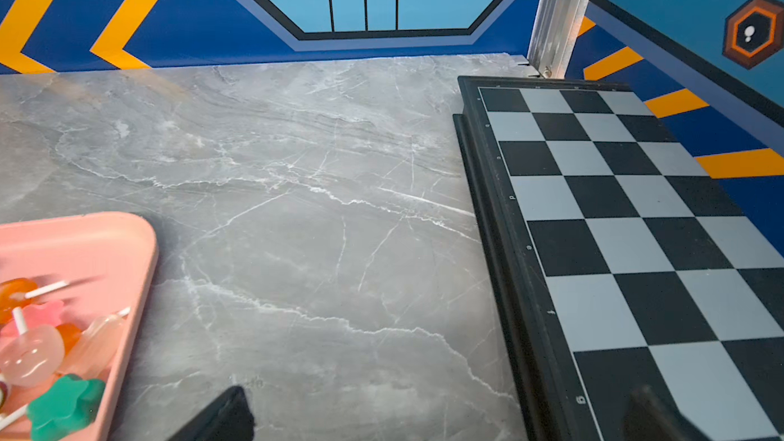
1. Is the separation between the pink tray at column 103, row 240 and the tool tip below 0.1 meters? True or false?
false
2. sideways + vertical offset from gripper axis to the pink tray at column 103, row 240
0.194 meters to the left, 0.033 meters down
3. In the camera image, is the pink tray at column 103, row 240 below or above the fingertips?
above
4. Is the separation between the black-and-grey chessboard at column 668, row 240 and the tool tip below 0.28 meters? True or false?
true
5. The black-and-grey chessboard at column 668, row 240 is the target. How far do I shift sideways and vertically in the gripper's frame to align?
0.128 meters to the right, 0.030 meters down
